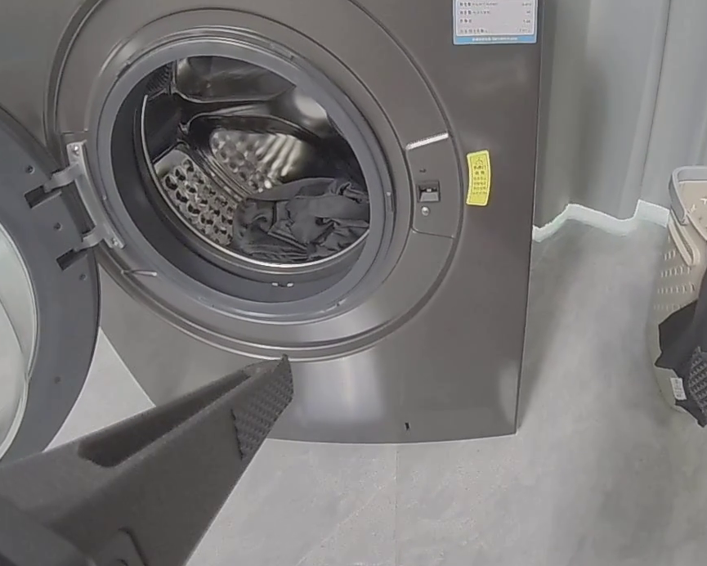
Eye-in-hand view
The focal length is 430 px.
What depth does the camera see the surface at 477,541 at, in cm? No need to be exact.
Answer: About 56 cm.
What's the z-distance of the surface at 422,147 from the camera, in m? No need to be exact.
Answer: About 0.35 m.
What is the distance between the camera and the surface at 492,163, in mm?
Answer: About 342 mm.
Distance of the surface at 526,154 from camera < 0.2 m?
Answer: No.
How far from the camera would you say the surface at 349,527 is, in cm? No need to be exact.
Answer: About 62 cm.
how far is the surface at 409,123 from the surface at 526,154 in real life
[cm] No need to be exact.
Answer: About 11 cm.
